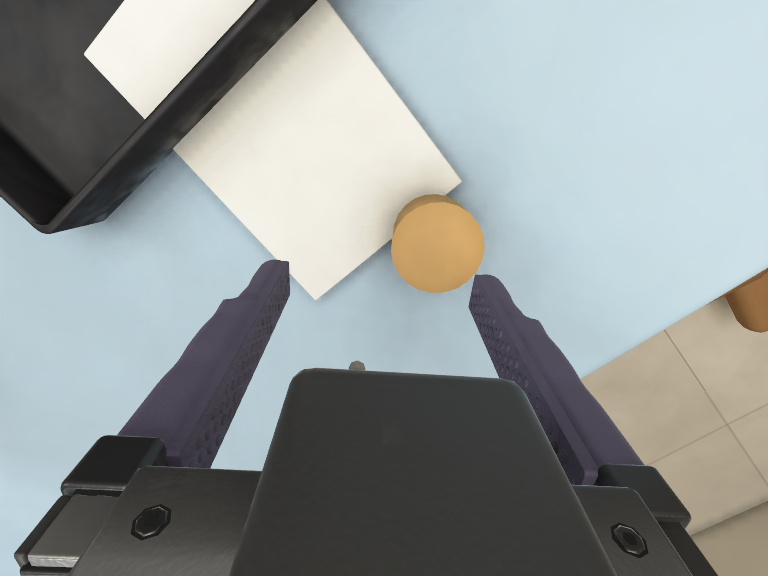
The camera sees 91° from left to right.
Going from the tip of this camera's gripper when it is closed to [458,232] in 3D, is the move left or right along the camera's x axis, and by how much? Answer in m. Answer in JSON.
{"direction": "right", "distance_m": 0.044}

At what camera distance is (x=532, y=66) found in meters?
0.241

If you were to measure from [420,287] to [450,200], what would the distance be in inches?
2.30

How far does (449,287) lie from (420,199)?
62mm

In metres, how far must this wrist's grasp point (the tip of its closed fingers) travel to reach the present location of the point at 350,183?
0.120

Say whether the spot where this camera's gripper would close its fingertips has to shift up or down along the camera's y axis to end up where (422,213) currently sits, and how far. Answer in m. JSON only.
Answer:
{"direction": "up", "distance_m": 0.041}

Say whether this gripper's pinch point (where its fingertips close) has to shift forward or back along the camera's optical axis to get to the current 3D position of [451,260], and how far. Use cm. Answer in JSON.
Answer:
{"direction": "forward", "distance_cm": 5.3}

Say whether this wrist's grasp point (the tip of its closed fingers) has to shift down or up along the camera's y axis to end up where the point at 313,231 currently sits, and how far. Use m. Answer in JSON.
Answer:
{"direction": "up", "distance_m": 0.040}

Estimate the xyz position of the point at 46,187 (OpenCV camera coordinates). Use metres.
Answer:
(-0.233, -0.069, 0.260)

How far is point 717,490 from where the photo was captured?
1289 mm

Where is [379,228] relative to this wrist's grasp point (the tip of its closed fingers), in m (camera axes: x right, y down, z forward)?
(-0.002, -0.041, 0.103)

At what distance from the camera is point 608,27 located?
232mm

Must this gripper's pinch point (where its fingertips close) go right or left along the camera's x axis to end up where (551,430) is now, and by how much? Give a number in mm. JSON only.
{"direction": "right", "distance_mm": 42}

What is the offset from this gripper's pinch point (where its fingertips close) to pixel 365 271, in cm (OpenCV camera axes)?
(-1.3, -1.1, 12.3)

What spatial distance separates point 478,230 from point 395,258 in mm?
51

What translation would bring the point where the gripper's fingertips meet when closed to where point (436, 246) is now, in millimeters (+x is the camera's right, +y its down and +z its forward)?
(32, -23, 51)

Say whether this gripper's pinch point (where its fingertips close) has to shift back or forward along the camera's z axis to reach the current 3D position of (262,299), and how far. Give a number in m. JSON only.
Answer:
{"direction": "back", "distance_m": 0.038}

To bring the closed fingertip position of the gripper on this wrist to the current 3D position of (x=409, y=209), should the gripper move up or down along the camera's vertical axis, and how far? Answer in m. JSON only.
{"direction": "up", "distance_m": 0.047}

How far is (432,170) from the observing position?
257 millimetres

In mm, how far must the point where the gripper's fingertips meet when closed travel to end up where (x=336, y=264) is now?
120
